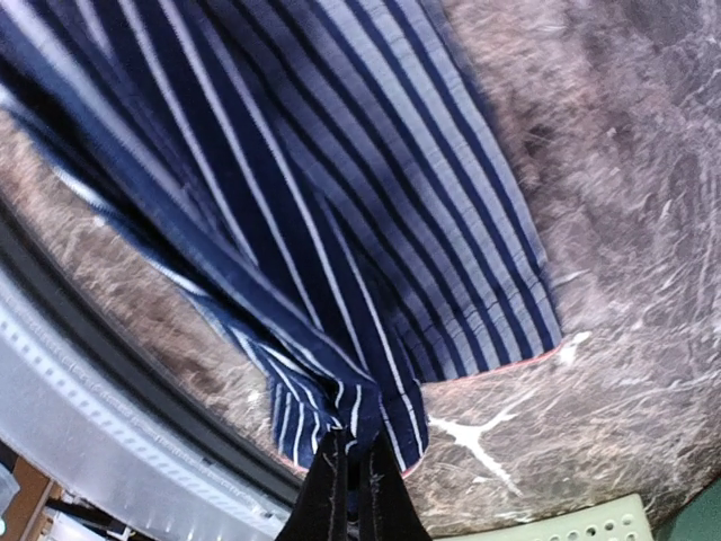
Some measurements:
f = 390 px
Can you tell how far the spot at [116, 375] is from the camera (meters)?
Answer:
0.185 m
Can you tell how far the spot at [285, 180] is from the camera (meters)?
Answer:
0.092 m
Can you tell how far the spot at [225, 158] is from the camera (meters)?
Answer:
0.088 m
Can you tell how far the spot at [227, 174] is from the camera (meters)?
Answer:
0.088 m
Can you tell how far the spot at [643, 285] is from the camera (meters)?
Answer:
0.109 m
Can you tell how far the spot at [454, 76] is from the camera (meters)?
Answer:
0.082 m
